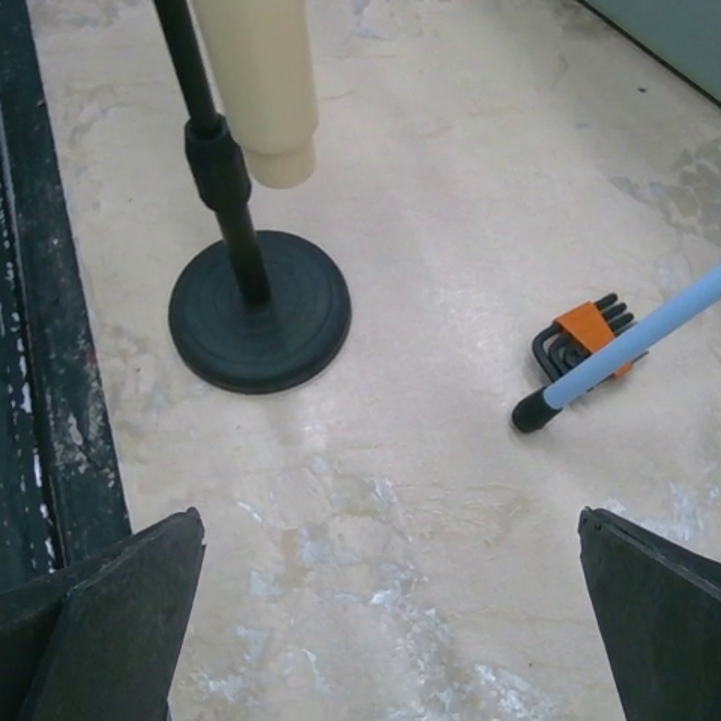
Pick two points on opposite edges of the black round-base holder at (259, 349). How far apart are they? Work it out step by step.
Actual size ≈ 10.7 cm
Edge pixels: (174, 337), (347, 289)
Size in the image = √((347 - 174)² + (337 - 289)²) = 180 px
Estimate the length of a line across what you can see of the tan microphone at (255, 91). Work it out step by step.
Actual size ≈ 3.0 cm
Edge pixels: (220, 96), (313, 85)
Size in the image = √((313 - 220)² + (96 - 85)²) = 94 px
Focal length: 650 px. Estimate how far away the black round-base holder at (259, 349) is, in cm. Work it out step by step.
Distance from the camera = focal length · actual size / size in the image = 650 · 10.7 / 180 = 38.6 cm
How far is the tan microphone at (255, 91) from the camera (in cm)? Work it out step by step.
Distance from the camera = focal length · actual size / size in the image = 650 · 3.0 / 94 = 20.7 cm
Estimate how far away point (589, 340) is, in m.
0.389
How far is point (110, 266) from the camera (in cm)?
41.7
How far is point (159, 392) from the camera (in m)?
0.379
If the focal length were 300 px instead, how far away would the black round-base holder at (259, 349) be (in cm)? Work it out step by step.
Distance from the camera = focal length · actual size / size in the image = 300 · 10.7 / 180 = 17.8 cm
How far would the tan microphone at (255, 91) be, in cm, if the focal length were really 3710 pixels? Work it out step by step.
Distance from the camera = focal length · actual size / size in the image = 3710 · 3.0 / 94 = 118.4 cm
